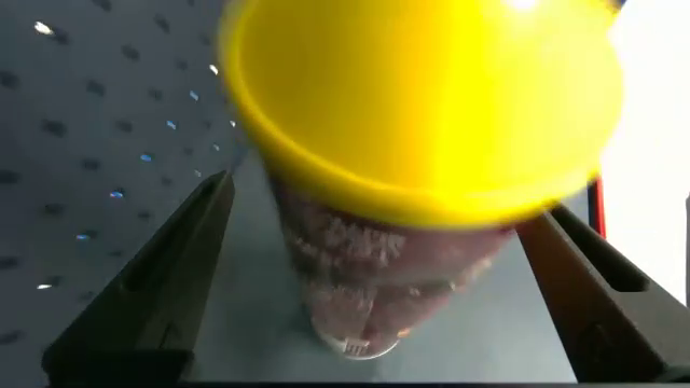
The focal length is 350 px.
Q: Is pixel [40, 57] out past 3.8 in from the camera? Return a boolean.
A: True
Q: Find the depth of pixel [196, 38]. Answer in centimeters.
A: 21.9 cm
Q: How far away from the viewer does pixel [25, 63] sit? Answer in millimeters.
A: 133 mm
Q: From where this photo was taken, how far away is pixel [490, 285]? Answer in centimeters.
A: 24.9 cm
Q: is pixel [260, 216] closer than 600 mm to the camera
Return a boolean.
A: True
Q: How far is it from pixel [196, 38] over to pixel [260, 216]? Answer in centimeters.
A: 13.1 cm
